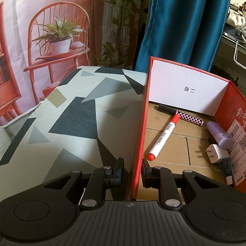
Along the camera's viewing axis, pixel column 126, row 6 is 86 centimetres out.
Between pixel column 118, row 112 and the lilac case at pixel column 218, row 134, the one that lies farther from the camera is pixel column 118, row 112.
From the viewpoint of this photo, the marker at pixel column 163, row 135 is 28 centimetres away.
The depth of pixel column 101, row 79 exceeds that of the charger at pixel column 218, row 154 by 23 centimetres.
